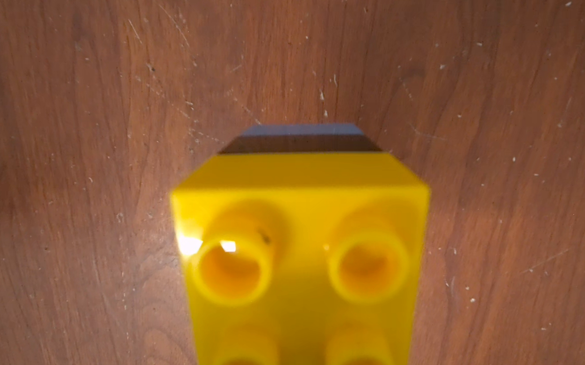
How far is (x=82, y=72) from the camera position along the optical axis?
15.5cm

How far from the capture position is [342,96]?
0.473 feet

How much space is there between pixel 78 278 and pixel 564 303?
274 millimetres

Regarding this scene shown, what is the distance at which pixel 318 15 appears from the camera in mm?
139

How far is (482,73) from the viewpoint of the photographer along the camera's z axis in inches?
5.33

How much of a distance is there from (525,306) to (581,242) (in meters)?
0.04

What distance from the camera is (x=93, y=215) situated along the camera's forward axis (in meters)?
0.17

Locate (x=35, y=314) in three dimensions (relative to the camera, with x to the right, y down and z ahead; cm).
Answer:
(-15.2, 7.4, 18.7)

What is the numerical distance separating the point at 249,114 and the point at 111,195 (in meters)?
0.09

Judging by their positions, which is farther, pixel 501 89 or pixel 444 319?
pixel 444 319

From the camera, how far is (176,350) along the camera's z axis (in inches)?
7.21

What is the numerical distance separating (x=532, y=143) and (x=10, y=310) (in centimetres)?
30.1

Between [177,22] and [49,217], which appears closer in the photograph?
[177,22]

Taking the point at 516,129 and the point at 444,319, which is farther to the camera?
the point at 444,319

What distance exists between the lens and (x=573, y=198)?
141mm

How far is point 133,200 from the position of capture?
0.544 ft

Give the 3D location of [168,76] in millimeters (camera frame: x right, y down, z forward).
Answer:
(-58, -46, 151)

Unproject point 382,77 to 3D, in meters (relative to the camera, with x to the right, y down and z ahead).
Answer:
(0.042, -0.045, 0.141)

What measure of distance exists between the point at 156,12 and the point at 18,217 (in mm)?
128

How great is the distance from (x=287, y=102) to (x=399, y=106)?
5.3 centimetres

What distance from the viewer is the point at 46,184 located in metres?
0.17
